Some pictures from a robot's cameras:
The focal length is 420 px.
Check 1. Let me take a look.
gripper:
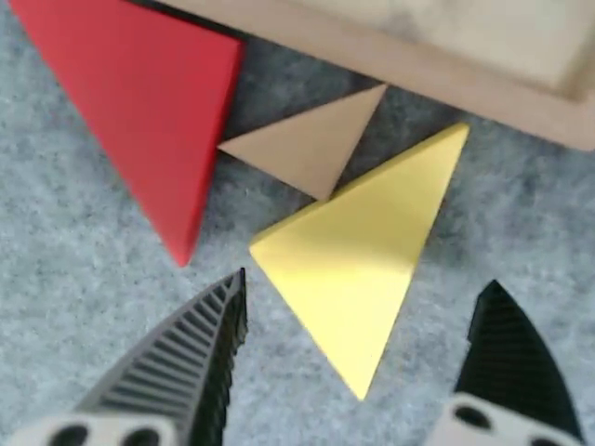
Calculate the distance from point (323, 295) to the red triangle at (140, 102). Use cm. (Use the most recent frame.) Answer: Roughly 8.2 cm.
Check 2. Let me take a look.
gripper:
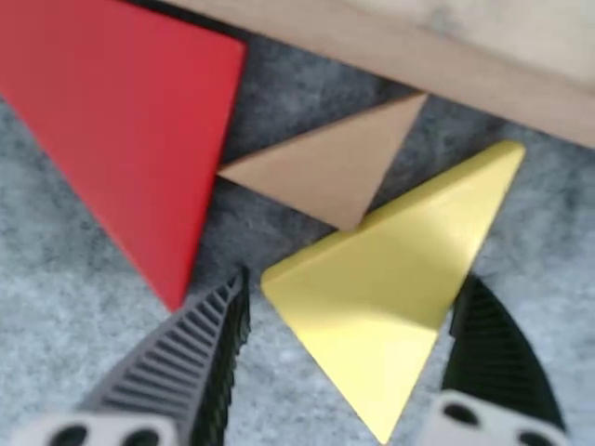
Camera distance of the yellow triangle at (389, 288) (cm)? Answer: Roughly 11.5 cm.
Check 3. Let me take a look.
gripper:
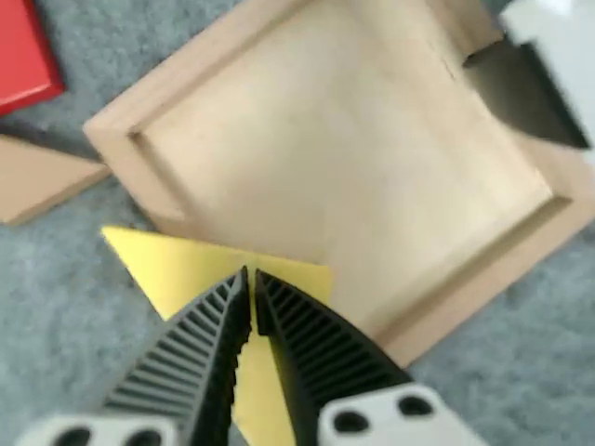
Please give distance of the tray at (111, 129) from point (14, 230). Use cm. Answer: Roughly 4.8 cm.
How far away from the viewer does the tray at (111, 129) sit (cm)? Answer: Roughly 13.6 cm.
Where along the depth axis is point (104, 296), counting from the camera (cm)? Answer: Roughly 14.3 cm.
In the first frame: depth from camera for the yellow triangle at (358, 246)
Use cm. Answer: Roughly 13.0 cm.
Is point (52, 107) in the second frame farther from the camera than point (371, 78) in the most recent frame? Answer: Nope.
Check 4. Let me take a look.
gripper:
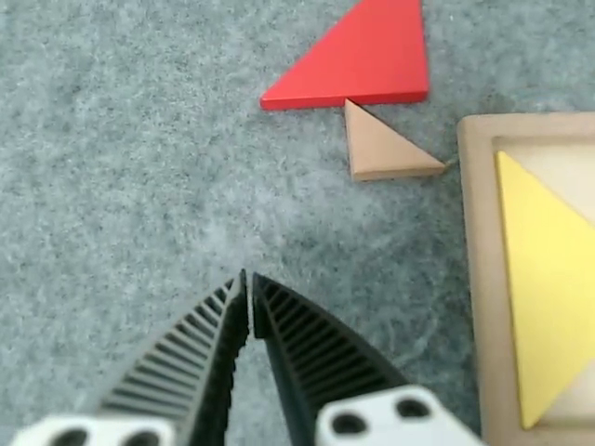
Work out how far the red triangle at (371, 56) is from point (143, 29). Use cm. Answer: Roughly 10.9 cm.
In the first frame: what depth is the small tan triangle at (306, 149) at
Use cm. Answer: Roughly 12.1 cm.
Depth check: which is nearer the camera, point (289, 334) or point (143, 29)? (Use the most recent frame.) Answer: Point (289, 334).
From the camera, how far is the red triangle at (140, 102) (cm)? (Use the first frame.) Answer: Roughly 12.0 cm.
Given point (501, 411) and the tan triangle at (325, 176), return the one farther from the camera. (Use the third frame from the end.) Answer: The tan triangle at (325, 176).
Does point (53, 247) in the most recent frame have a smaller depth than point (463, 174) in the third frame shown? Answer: Nope.
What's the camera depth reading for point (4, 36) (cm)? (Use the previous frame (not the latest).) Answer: Roughly 13.2 cm.
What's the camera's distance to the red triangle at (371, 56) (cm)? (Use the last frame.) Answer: Roughly 17.6 cm.
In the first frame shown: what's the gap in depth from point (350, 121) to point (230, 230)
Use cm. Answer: Roughly 2.7 cm.
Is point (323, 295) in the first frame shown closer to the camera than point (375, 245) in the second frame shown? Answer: Nope.
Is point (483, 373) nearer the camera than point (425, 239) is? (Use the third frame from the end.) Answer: Yep.
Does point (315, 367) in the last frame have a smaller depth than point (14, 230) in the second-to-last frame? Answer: Yep.
